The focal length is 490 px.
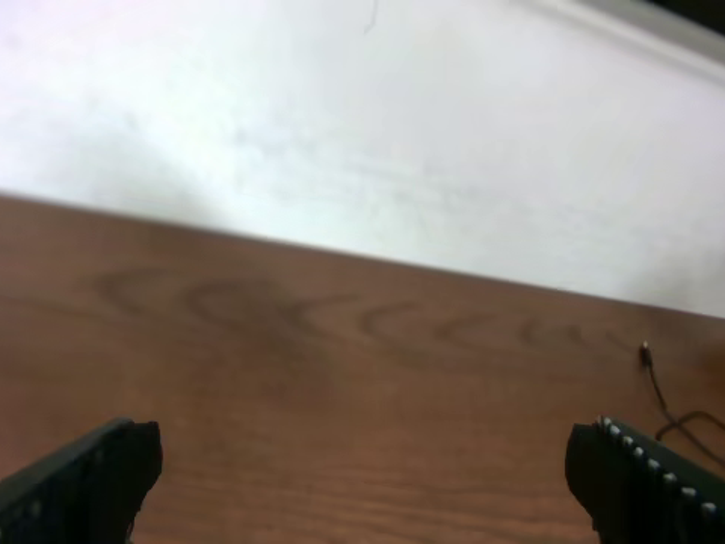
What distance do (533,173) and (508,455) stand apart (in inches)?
12.98

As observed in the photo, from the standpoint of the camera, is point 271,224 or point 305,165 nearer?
point 305,165

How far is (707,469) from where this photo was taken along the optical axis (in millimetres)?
660

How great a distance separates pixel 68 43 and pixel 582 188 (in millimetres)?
557

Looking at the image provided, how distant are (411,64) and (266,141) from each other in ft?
0.54

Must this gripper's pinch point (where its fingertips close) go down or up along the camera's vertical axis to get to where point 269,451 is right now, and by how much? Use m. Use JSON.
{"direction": "down", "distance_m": 0.138}

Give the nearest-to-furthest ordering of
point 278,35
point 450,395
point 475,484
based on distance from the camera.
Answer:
point 278,35 → point 475,484 → point 450,395

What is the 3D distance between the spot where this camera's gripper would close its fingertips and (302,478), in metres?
0.41

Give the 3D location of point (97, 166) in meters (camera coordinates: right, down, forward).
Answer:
(-0.276, -0.109, 0.511)

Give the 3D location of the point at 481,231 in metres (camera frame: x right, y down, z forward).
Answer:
(0.156, -0.053, 0.646)

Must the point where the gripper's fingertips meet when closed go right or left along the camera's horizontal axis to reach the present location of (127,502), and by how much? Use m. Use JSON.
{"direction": "left", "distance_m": 0.043}

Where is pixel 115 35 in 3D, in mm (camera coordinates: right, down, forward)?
(-206, -197, 408)

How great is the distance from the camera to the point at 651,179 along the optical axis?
23.53 inches

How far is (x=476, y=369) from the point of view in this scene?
62.1 centimetres

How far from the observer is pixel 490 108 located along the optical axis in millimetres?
495

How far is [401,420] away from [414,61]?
14.52 inches

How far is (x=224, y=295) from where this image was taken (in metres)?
0.56

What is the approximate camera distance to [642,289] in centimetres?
79.7

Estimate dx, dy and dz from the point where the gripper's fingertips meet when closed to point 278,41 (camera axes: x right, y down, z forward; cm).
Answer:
(-7.3, -23.3, 32.9)

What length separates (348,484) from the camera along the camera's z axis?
0.48m

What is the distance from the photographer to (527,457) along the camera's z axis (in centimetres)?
57.0

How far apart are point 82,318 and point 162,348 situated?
0.08 m

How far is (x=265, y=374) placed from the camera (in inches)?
20.36

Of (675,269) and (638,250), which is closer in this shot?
(638,250)

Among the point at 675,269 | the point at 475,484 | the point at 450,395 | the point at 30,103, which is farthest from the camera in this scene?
the point at 675,269

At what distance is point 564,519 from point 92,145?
63.8 centimetres

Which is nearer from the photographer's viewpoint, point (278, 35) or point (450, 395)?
point (278, 35)
